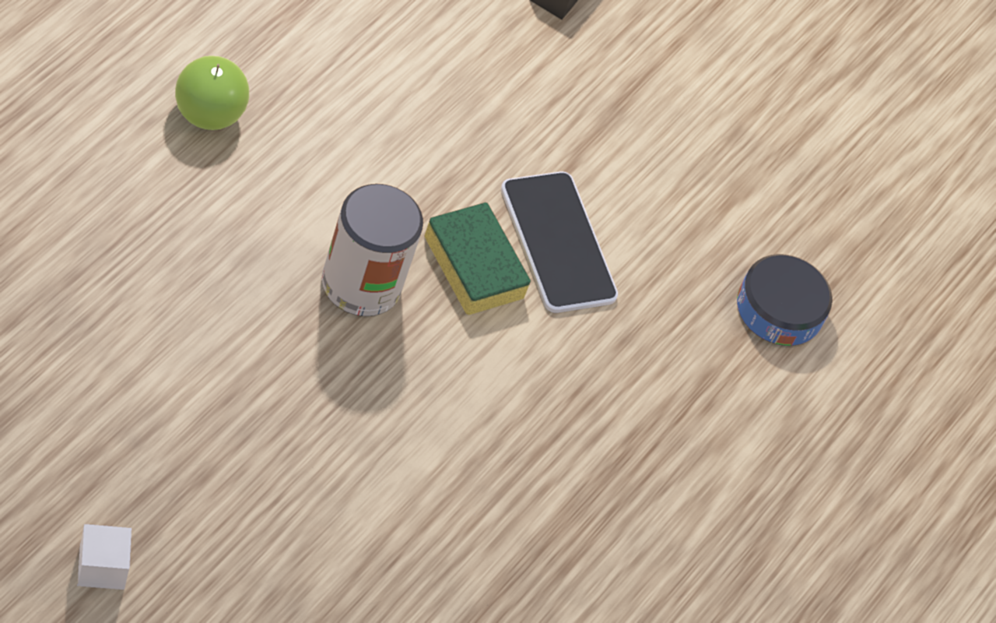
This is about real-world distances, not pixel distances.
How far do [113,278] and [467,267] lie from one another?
31.9 cm

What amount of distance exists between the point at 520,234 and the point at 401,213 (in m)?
0.181

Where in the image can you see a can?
[372, 249]

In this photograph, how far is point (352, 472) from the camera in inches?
99.52

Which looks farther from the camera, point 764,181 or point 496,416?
point 764,181

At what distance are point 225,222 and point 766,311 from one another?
1.653 feet

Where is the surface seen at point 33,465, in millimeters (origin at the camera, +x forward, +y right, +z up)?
(2464, -394, -130)

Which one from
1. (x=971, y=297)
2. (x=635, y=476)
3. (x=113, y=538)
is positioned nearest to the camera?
(x=113, y=538)

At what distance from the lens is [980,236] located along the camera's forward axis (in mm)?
2829

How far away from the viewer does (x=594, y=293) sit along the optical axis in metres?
2.680

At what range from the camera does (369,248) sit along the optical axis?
2.532m

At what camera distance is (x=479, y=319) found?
2.646m

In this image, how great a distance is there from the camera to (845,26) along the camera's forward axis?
9.657ft

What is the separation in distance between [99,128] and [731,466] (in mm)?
657

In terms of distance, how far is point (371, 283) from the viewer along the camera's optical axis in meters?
2.573

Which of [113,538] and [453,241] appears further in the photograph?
[453,241]

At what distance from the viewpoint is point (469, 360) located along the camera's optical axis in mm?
2619

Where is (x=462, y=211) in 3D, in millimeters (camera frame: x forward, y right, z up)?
(2673, -33, 92)
